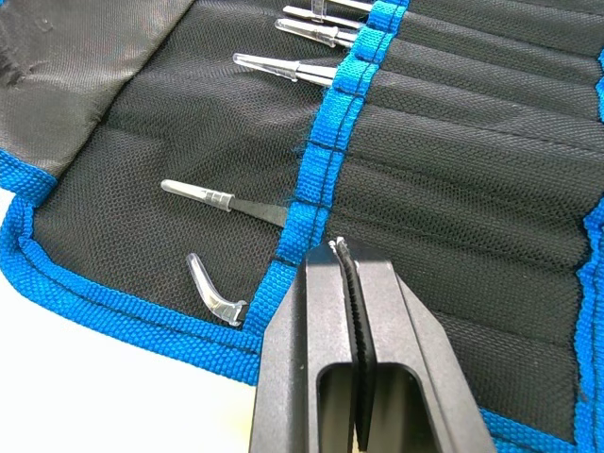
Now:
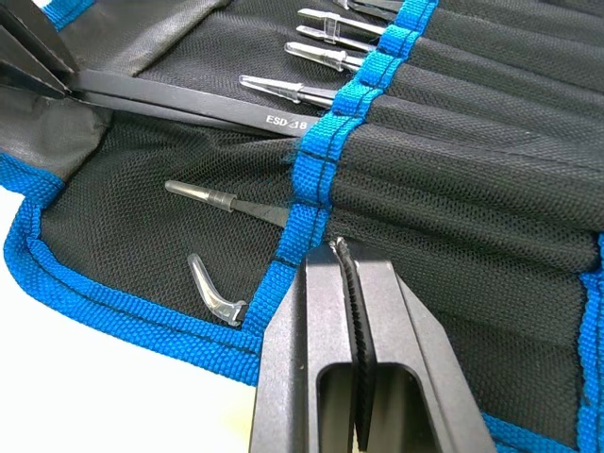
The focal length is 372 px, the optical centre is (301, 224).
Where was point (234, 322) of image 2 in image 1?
moved
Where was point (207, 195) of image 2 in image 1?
moved
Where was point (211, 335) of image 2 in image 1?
moved
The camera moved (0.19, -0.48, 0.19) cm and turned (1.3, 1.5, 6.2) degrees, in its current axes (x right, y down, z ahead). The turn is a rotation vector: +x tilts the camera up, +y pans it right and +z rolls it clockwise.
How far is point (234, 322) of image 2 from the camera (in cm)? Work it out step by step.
In image 1: it moved, so can't triangulate
Depth by eye ≈ 9.9 cm
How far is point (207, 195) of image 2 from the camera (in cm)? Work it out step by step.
In image 1: it moved, so can't triangulate
Depth by eye ≈ 11.5 cm
